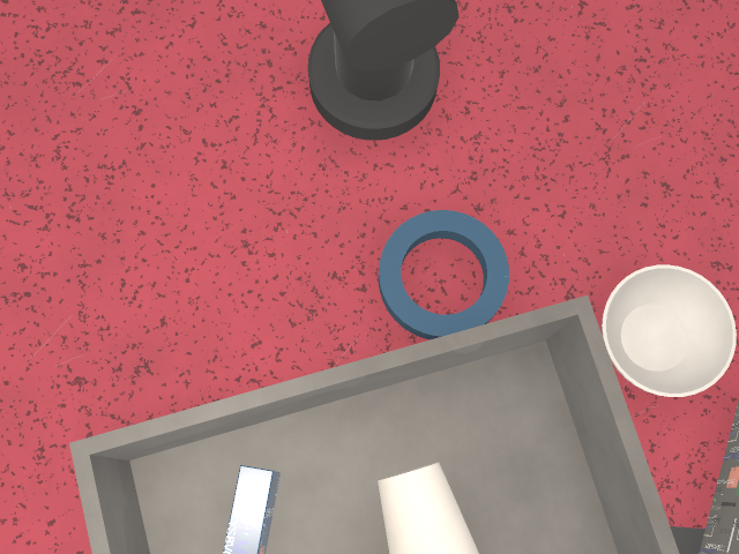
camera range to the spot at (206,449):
29.8 inches.
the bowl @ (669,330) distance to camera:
31.0 inches.
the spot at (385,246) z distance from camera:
30.7 inches.
